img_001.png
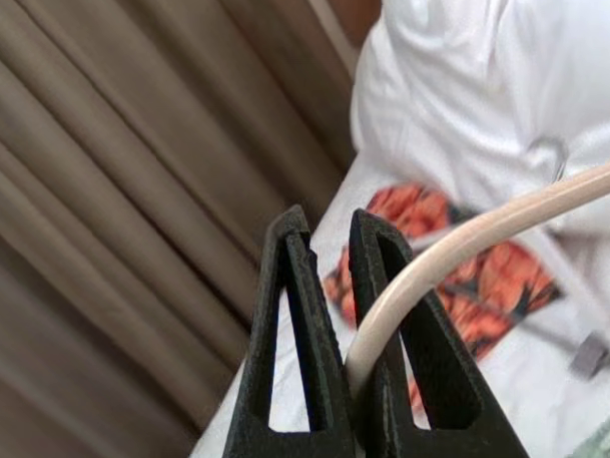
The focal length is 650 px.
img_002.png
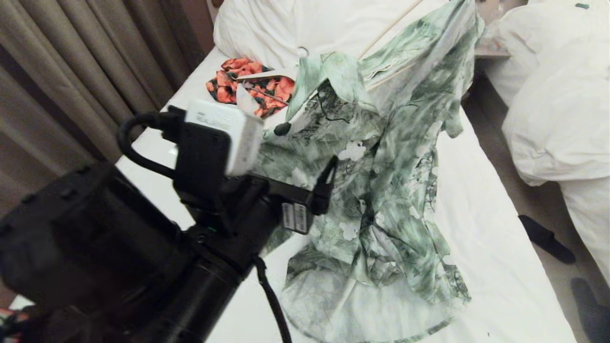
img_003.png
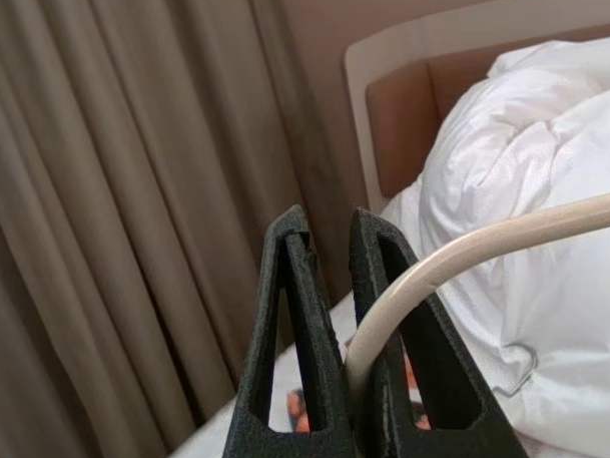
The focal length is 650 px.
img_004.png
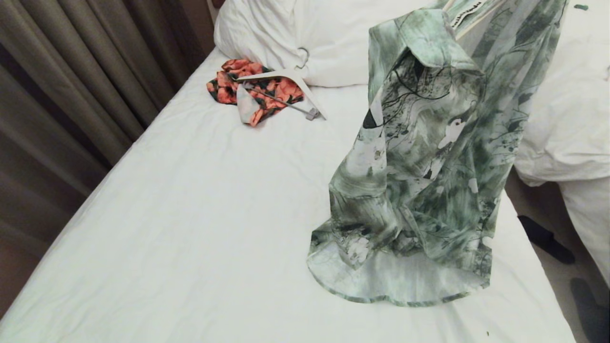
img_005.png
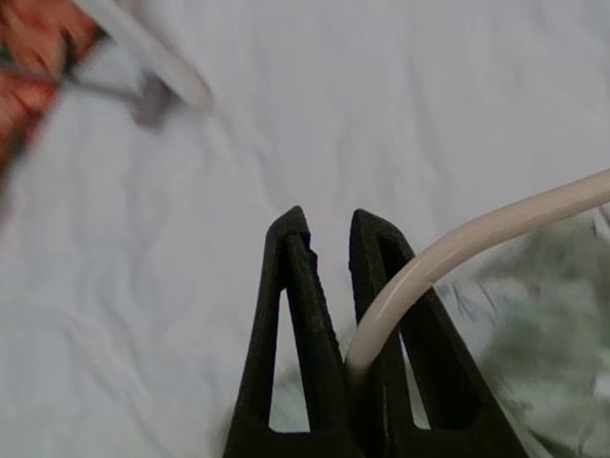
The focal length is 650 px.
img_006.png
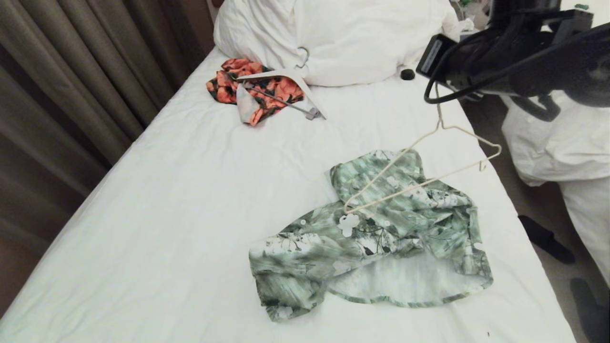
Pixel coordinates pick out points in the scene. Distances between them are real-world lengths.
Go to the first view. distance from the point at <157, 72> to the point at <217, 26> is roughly 0.28 m
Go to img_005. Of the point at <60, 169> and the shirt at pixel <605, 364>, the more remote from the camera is the point at <60, 169>.
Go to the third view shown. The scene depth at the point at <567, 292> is 0.88 m.
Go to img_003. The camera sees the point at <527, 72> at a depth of 1.17 m.
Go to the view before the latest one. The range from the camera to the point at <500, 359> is 0.38 m.
